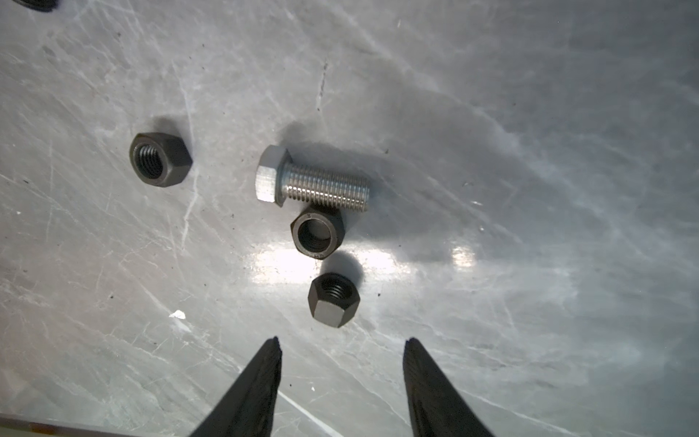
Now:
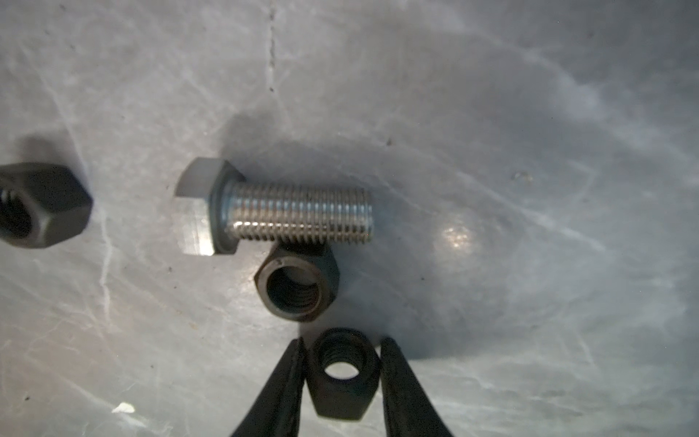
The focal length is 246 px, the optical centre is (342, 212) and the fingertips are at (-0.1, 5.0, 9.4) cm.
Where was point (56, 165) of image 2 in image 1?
[175, 137]
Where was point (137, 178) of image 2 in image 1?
[224, 152]
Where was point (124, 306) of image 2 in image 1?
[196, 237]
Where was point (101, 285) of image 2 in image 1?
[184, 220]
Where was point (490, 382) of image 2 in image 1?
[440, 331]
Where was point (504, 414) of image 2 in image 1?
[449, 358]
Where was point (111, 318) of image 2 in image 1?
[185, 244]
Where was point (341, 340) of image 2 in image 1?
[337, 281]
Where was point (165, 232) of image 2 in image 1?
[235, 189]
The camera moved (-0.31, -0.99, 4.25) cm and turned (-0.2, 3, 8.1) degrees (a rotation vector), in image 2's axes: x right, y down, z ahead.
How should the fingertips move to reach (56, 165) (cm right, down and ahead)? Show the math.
Same point in image 1: (175, 137)
Lens distortion: small
Corrected for the turn = (175, 137) rotated by (0.2, -3, -8.1) degrees = (146, 159)
Shift in x = 146 - 56 = 90 px
Pixels from centre = 146 - 342 = -196 px
Depth = (focal length · move right - pixels from centre · move ahead) / shift = (246 · (-0.31) - (-196) · 4.25) / 90 = (-76.26 - (-833)) / 90 = 756.74 / 90 = 8.4 cm
Right of the camera = (x - centre x) · depth / focal length = (56 - 342) · 8.4 / 246 = -9.8 cm
Down from the camera = (y - centre y) · depth / focal length = (165 - 212) · 8.4 / 246 = -1.6 cm
Offset = (right, down, depth) - fingertips = (-9.8, -1.6, 8.4) - (-0.1, 5.0, 9.4) = (-9.7, -6.6, -1.0) cm
Between the fingers? no
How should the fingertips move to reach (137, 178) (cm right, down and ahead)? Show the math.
Same point in image 1: (224, 152)
Lens distortion: small
Corrected for the turn = (224, 152) rotated by (0.2, -3, -8.1) degrees = (200, 168)
Shift in x = 200 - 137 = 63 px
Pixels from centre = 200 - 342 = -142 px
Depth = (focal length · move right - pixels from centre · move ahead) / shift = (246 · (-0.31) - (-142) · 4.25) / 63 = (-76.26 - (-603.5)) / 63 = 527.24 / 63 = 8.4 cm
Right of the camera = (x - centre x) · depth / focal length = (137 - 342) · 8.4 / 246 = -7.0 cm
Down from the camera = (y - centre y) · depth / focal length = (178 - 212) · 8.4 / 246 = -1.2 cm
Offset = (right, down, depth) - fingertips = (-7.0, -1.2, 8.4) - (-0.1, 5.0, 9.4) = (-6.9, -6.2, -1.0) cm
Between the fingers? no
